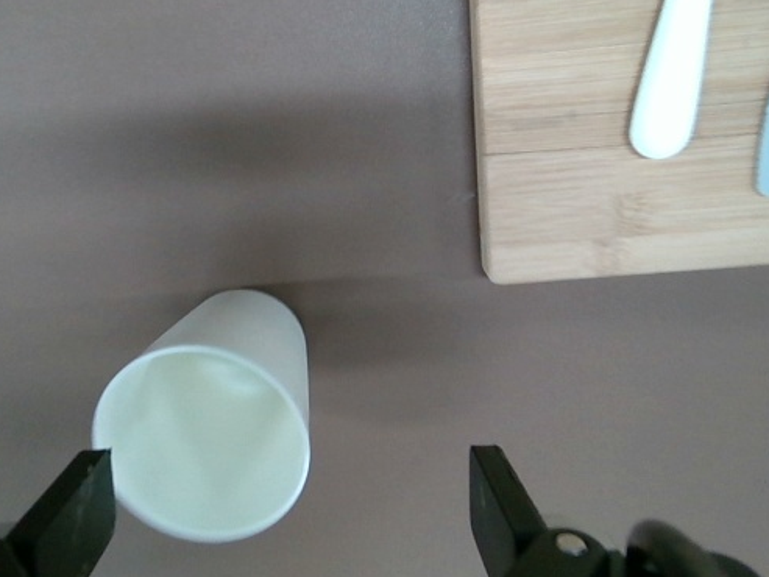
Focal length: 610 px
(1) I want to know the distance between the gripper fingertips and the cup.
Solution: 4 inches
